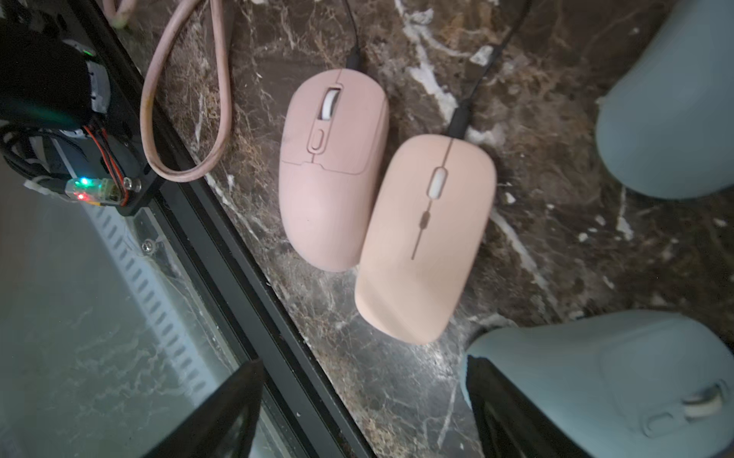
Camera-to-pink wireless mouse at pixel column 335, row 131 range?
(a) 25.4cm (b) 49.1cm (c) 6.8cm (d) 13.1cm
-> d
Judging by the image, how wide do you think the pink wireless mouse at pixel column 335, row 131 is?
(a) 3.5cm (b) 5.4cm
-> b
